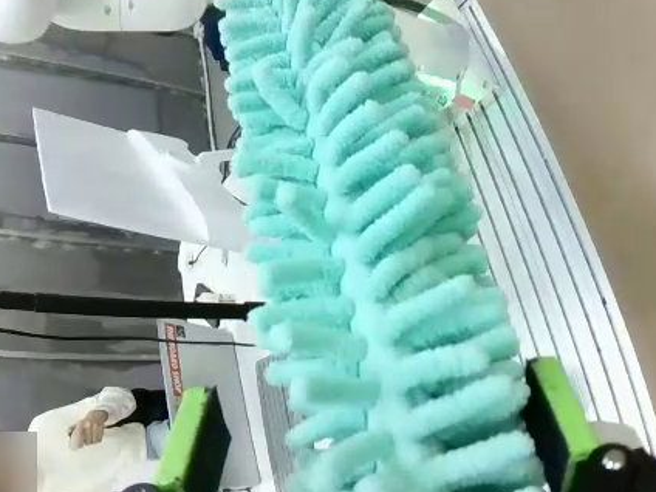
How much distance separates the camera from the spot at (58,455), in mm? About 1482 mm from the camera.
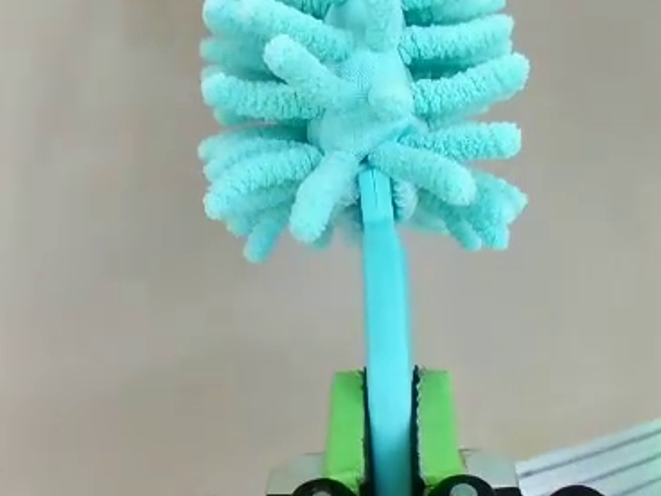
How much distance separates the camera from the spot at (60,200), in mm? About 390 mm from the camera.
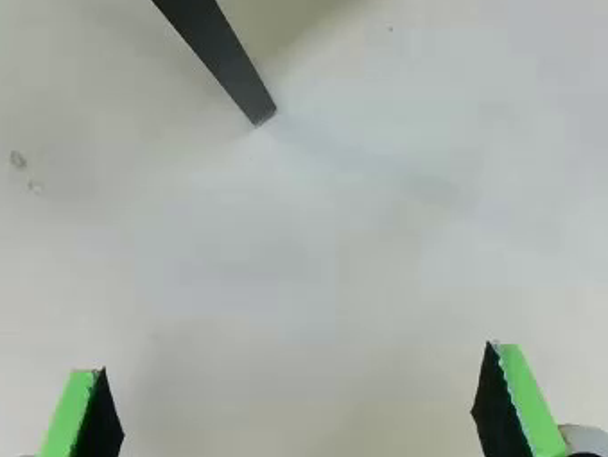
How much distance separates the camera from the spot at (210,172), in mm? About 243 mm from the camera.
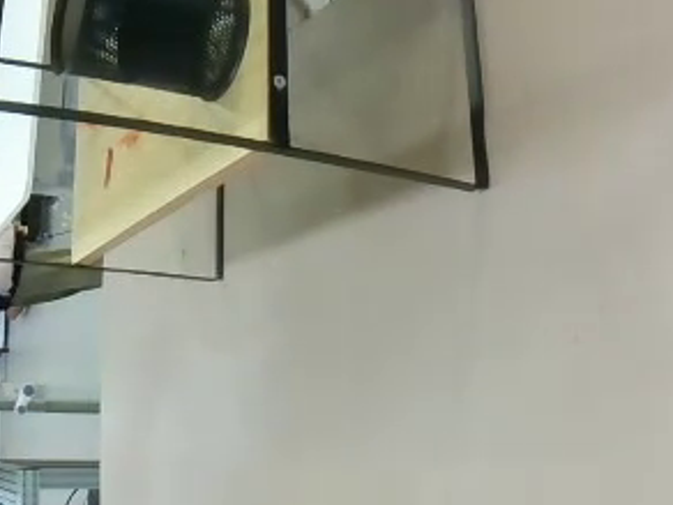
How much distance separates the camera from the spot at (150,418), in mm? About 989 mm from the camera.
